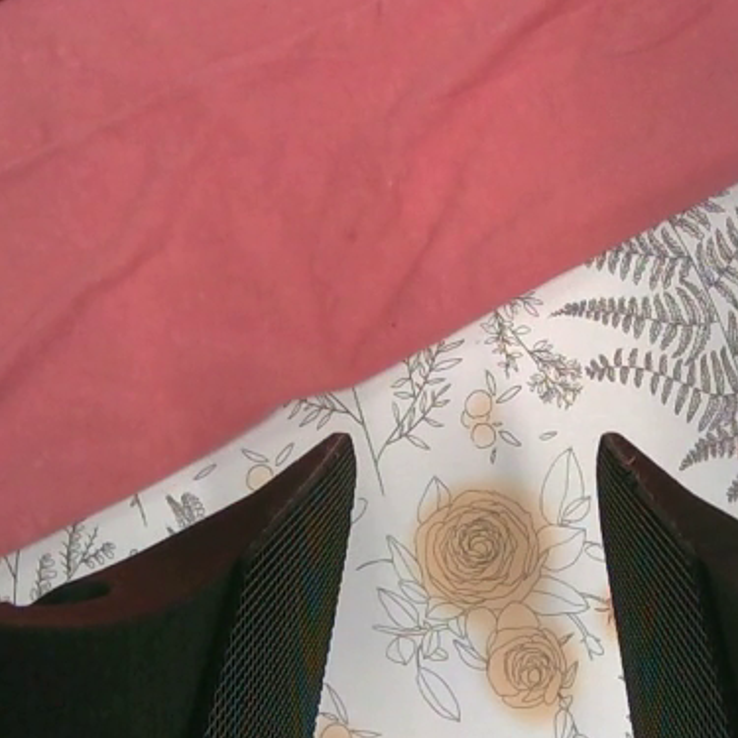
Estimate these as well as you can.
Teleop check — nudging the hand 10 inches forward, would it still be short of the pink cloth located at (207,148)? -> nope
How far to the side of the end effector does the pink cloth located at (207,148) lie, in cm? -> 9.4 centimeters to the left
